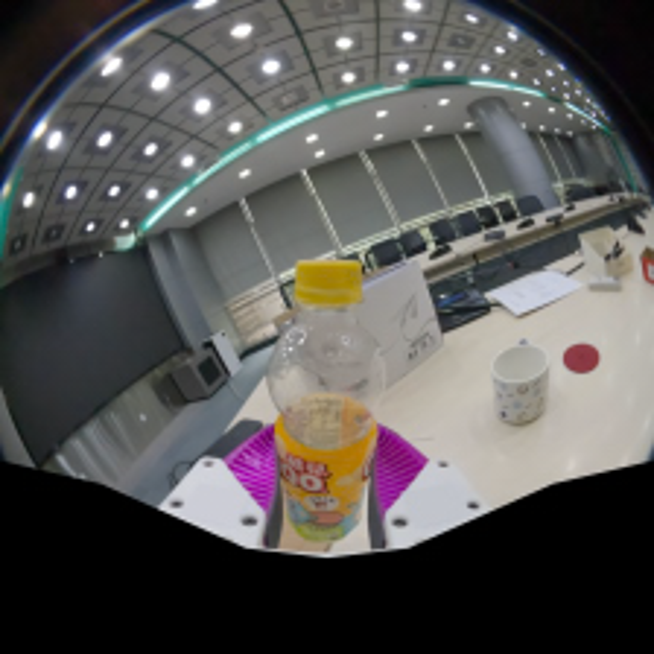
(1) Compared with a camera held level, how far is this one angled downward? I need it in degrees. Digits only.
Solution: 13
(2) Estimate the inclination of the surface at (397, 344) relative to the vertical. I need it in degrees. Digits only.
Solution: 3
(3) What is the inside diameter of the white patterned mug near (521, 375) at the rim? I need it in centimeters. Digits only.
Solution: 8.9
